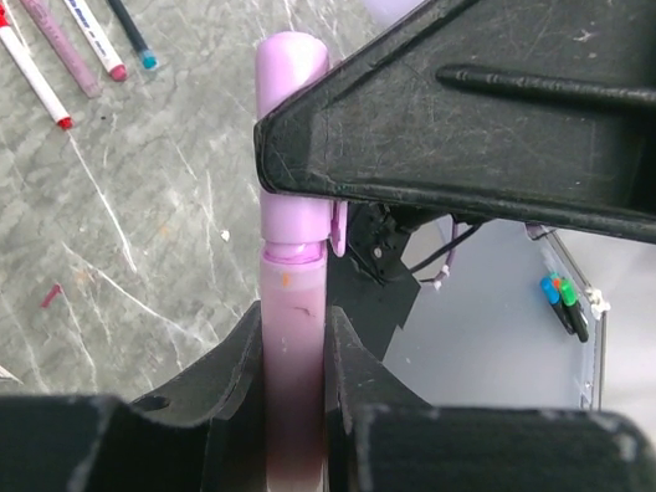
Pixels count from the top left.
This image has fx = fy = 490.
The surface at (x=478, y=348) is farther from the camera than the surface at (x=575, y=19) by 50 centimeters.
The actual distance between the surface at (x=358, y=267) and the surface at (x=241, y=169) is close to 15 centimeters.
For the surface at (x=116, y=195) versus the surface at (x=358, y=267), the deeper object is the surface at (x=358, y=267).
